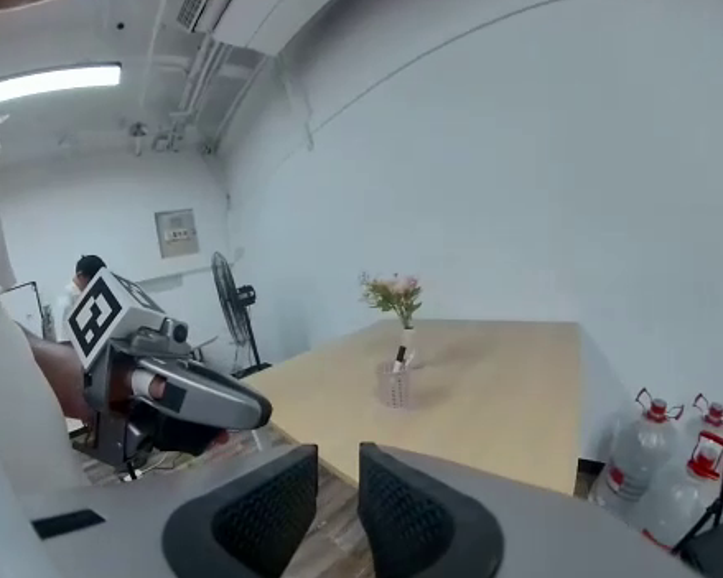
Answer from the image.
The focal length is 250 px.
Q1. does the point at (374, 326) sit further than 0.71 meters away from the lens
A1. yes

Q2. How far is the point at (371, 130) away from the point at (381, 163)? Use a full sentence.
A2. Measured point to point, the point at (371, 130) and the point at (381, 163) are 0.22 meters apart.

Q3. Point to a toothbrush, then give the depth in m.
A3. This image doesn't seem to have a toothbrush in it.

Q4. Is it the point at (209, 356) or the pen holder that's farther from the camera? Use a full sentence.
A4. Measured from the camera, the farther of the point at (209, 356) and the pen holder is the point at (209, 356).

